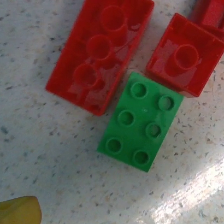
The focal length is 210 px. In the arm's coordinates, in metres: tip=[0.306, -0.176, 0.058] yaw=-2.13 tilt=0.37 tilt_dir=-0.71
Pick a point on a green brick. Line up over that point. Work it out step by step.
Green brick: pixel (140, 121)
Spot straight below the gripper: (137, 175)
Gap right in the picture ≈ 0.001 m
Gap up in the picture ≈ 0.037 m
Picture right, in the arm's axes = (cos(yaw), sin(yaw)) = (cos(-2.13), sin(-2.13)) = (-0.531, -0.848)
Picture up, in the arm's axes = (-sin(yaw), cos(yaw)) = (0.848, -0.531)
Move = gap right * picture right + gap up * picture up = 0.001 * (-0.531, -0.848) + 0.037 * (0.848, -0.531) = (0.031, -0.020) m
Goal = tip + move = (0.306, -0.176) + (0.031, -0.020) = (0.337, -0.196) m
Length of the move = sqrt(0.031^2 + (-0.020)^2) = 0.037 m
Lined up to begin with (within 0.02 m)? 0.037 >= 0.02, so no
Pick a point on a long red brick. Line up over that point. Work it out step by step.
Long red brick: pixel (101, 52)
Spot straight below the gripper: (137, 175)
Gap right in the picture ≈ -0.020 m
Gap up in the picture ≈ 0.073 m
Picture right, in the arm's axes = (cos(yaw), sin(yaw)) = (cos(-2.13), sin(-2.13)) = (-0.531, -0.848)
Picture up, in the arm's axes = (-sin(yaw), cos(yaw)) = (0.848, -0.531)
Move = gap right * picture right + gap up * picture up = -0.020 * (-0.531, -0.848) + 0.073 * (0.848, -0.531) = (0.073, -0.022) m
Goal = tip + move = (0.306, -0.176) + (0.073, -0.022) = (0.379, -0.198) m
Length of the move = sqrt(0.073^2 + (-0.022)^2) = 0.076 m
Lined up to begin with (within 0.02 m)? 0.076 >= 0.02, so no
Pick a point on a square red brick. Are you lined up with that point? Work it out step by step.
Square red brick: pixel (185, 54)
Spot straight below the gripper: (137, 175)
Gap right in the picture ≈ 0.025 m
Gap up in the picture ≈ 0.072 m
Picture right, in the arm's axes = (cos(yaw), sin(yaw)) = (cos(-2.13), sin(-2.13)) = (-0.531, -0.848)
Picture up, in the arm's axes = (-sin(yaw), cos(yaw)) = (0.848, -0.531)
Move = gap right * picture right + gap up * picture up = 0.025 * (-0.531, -0.848) + 0.072 * (0.848, -0.531) = (0.048, -0.059) m
Goal = tip + move = (0.306, -0.176) + (0.048, -0.059) = (0.354, -0.235) m
Length of the move = sqrt(0.048^2 + (-0.059)^2) = 0.076 m
Lined up (within 0.02 m)? 0.076 >= 0.02, so no
